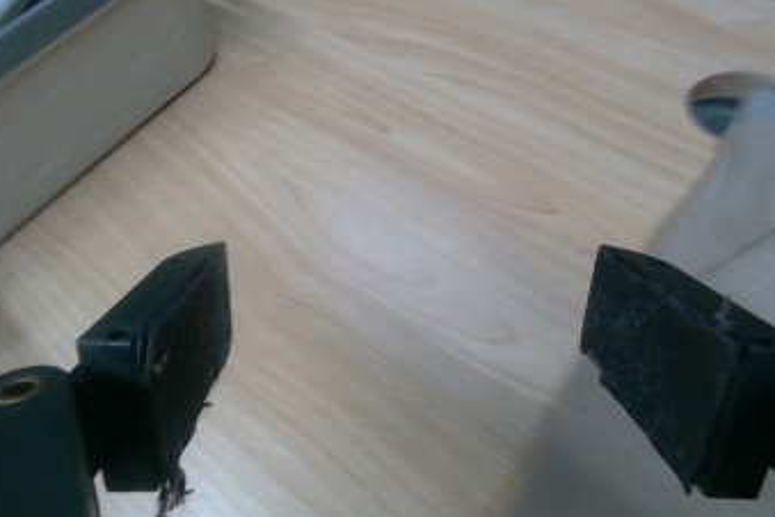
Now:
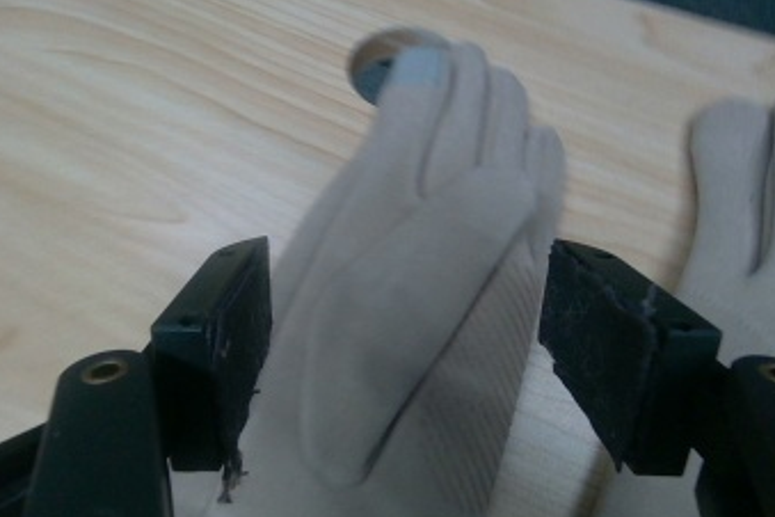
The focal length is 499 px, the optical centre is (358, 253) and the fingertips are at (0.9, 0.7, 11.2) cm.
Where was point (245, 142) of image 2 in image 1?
[600, 157]
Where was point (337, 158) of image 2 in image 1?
[683, 178]
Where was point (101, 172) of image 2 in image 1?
[483, 169]
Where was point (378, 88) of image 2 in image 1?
[727, 122]
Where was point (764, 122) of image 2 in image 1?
out of view
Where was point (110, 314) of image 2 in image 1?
[505, 274]
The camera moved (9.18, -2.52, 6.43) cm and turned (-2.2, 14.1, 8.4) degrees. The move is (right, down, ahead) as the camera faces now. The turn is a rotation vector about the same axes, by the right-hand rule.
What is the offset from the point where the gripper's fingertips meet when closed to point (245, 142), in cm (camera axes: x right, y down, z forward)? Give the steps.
Match in image 1: (600, 157)
Lens distortion: small
Corrected for the turn = (600, 157) rotated by (2.2, -14.1, -8.4) degrees = (448, 122)
Disparity in x = 448 - 245 = 203 px
Pixels from centre = 448 - 358 = 90 px
Depth = (focal length * move right - pixels from centre * move ahead) / disparity = (499 * 9.18 - 90 * 6.43) / 203 = (4580.82 - 578.7) / 203 = 4002.12 / 203 = 19.7 cm
Right of the camera = (x - centre x) * depth / focal length = (245 - 358) * 19.7 / 499 = -4.5 cm
Down from the camera = (y - centre y) * depth / focal length = (142 - 253) * 19.7 / 499 = -4.4 cm
From the fingertips = (right, down, depth) - fingertips = (-4.5, -4.4, 19.7) - (0.9, 0.7, 11.2) = (-5.4, -5.1, 8.5) cm
Between the fingers? no
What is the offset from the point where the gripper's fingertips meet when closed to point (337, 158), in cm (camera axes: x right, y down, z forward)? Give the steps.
Match in image 1: (683, 178)
Lens distortion: small
Corrected for the turn = (683, 178) rotated by (2.2, -14.1, -8.4) degrees = (518, 134)
Disparity in x = 518 - 337 = 181 px
Pixels from centre = 518 - 358 = 160 px
Depth = (focal length * move right - pixels from centre * move ahead) / disparity = (499 * 9.18 - 160 * 6.43) / 181 = (4580.82 - 1028.8) / 181 = 3552.02 / 181 = 19.6 cm
Right of the camera = (x - centre x) * depth / focal length = (337 - 358) * 19.6 / 499 = -0.8 cm
Down from the camera = (y - centre y) * depth / focal length = (158 - 253) * 19.6 / 499 = -3.7 cm
From the fingertips = (right, down, depth) - fingertips = (-0.8, -3.7, 19.6) - (0.9, 0.7, 11.2) = (-1.7, -4.4, 8.4) cm
Between the fingers? no
